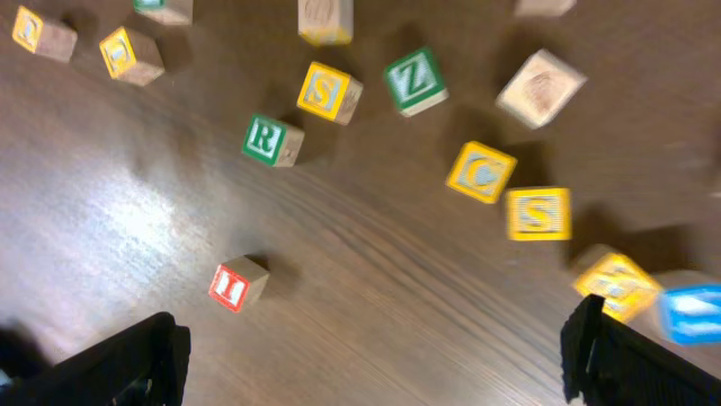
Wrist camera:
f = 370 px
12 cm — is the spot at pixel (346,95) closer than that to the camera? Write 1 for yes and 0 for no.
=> 0
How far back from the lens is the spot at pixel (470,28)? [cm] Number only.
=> 24.5
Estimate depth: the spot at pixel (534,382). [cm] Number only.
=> 25.1
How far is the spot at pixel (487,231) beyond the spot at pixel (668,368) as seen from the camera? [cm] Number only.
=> 18.9
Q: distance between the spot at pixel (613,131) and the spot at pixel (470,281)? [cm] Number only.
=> 13.2
